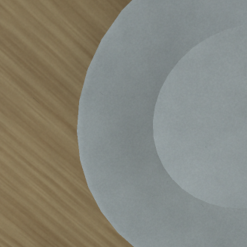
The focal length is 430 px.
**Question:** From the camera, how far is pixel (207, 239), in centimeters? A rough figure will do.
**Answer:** 24 cm.

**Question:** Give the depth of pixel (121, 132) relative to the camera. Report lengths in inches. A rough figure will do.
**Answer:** 9 in.

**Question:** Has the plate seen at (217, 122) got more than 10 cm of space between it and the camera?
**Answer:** Yep.

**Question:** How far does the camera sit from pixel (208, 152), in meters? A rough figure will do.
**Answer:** 0.23 m.

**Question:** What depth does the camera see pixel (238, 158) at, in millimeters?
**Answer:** 236 mm.

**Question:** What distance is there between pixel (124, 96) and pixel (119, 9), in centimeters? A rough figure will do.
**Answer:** 4 cm.

